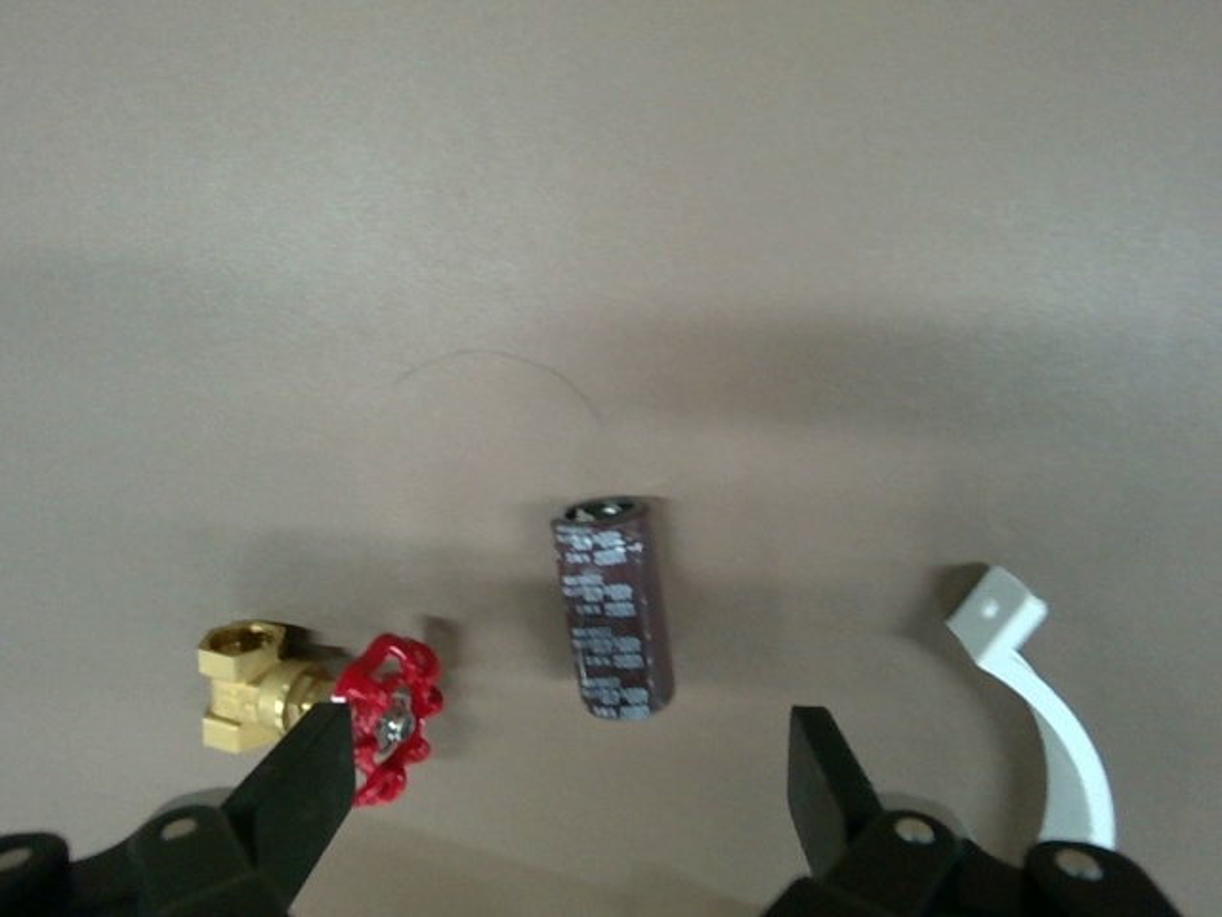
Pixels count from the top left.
How wide does the hand have to open to take the dark brown electrolytic capacitor, in m? Probably around 0.03 m.
Work out how long the dark brown electrolytic capacitor is. (Unit: m) Best guess, 0.07 m.
I want to know how far the white curved hook at (1003, 612) is from the dark brown electrolytic capacitor at (600, 535). (Unit: m) I'd say 0.12 m.
